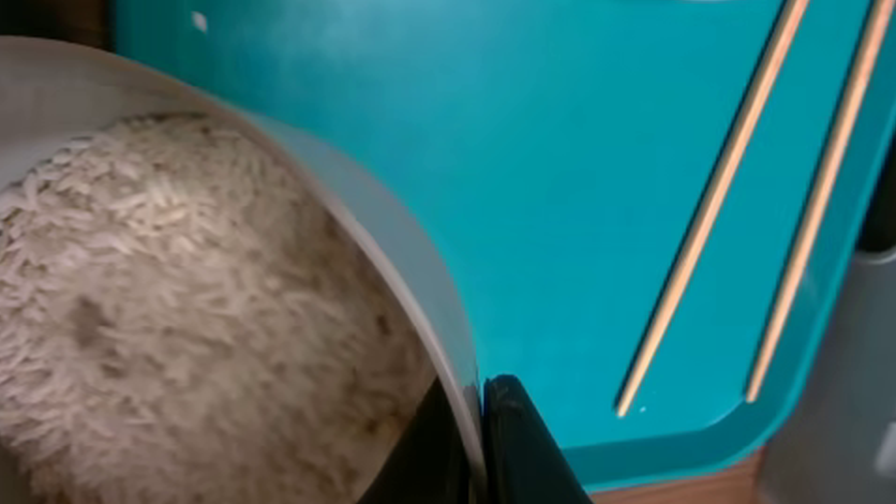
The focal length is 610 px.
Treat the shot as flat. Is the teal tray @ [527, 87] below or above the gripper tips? above
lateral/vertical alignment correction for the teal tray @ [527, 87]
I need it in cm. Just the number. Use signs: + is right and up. 1.8, 0.7
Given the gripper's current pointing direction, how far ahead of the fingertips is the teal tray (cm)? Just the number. 14.2
